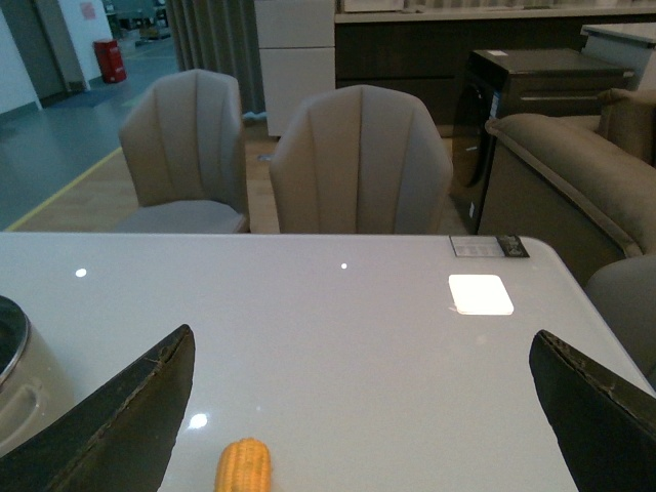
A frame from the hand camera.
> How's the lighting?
Dim room, with bright reflections on the table
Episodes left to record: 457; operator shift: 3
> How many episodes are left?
There are 457 episodes left to record.
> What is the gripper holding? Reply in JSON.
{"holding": null}
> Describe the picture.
Two dark gripper fingers reach over a glossy white table with a ridged orange object and part of a pot on it, with padded chairs and a brown sofa beyond.
> Estimate the distance between the camera and the label located at [488, 246]. Use m.
0.808 m
